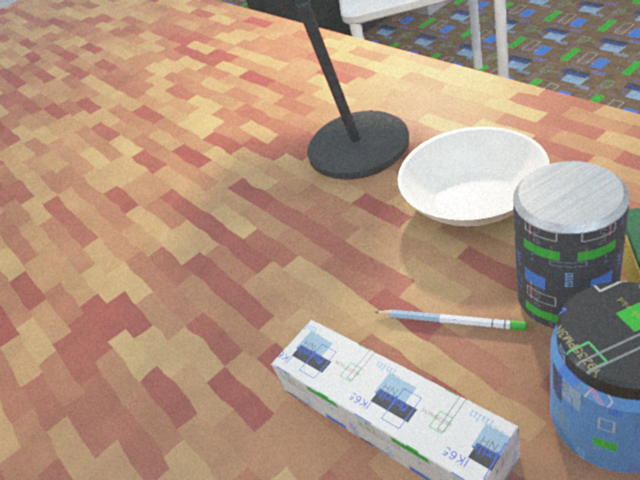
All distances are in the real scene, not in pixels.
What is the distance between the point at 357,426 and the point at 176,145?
1.673ft

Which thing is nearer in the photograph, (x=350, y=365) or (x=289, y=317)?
(x=350, y=365)

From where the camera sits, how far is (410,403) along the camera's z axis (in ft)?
1.354

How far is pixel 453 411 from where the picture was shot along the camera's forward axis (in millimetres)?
401

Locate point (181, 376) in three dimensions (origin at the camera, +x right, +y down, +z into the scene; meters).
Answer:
(-0.119, 0.117, 0.528)

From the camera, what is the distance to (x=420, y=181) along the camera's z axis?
0.613 meters

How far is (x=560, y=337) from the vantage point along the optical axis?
0.355 metres

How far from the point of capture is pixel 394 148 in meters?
0.662

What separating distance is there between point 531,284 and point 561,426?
0.342 ft

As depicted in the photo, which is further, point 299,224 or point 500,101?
point 500,101

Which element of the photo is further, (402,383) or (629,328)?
(402,383)

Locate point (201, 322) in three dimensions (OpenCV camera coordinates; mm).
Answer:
(-109, 76, 569)

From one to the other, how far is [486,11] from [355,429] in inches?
92.16

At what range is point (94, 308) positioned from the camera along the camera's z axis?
62.0cm

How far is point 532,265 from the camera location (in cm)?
43.7

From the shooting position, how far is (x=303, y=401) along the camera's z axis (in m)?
0.477

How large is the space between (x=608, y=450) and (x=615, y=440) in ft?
0.046
